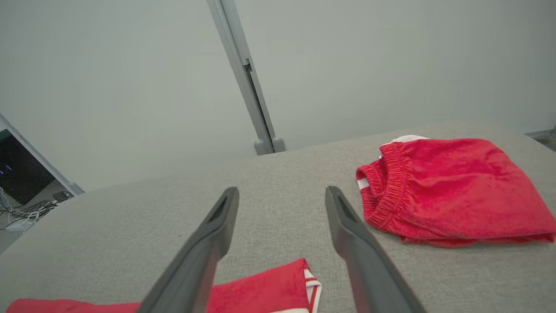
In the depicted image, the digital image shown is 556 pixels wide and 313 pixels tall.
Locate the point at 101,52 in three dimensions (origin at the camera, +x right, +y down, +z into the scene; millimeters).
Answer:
(-529, -366, 621)

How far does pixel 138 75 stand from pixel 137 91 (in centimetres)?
5.5

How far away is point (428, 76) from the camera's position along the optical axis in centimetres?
59.6

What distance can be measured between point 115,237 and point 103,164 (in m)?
0.732

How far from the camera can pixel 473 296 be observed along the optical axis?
0.167m

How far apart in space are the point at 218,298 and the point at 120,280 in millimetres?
163

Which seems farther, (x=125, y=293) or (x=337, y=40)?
(x=337, y=40)

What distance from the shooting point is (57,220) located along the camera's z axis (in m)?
0.498

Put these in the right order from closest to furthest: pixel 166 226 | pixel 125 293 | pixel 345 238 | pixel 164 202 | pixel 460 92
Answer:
pixel 345 238
pixel 125 293
pixel 166 226
pixel 164 202
pixel 460 92

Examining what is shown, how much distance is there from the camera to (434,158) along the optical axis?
25.1 cm

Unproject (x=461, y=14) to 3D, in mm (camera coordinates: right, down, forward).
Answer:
(457, -395, 502)

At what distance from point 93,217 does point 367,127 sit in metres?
0.776

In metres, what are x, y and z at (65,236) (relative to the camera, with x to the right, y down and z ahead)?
(-0.430, 0.126, 0.416)

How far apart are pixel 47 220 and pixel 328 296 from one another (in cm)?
70.8

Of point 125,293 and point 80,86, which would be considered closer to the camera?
point 125,293

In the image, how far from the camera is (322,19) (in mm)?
538

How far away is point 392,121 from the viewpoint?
68.5 cm

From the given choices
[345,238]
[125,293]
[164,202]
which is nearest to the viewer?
[345,238]

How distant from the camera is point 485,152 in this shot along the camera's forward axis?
9.30 inches

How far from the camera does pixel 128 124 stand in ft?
2.517

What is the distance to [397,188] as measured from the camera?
0.220 meters

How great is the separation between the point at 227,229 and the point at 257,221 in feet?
0.658

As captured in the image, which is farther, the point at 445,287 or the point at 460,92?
the point at 460,92
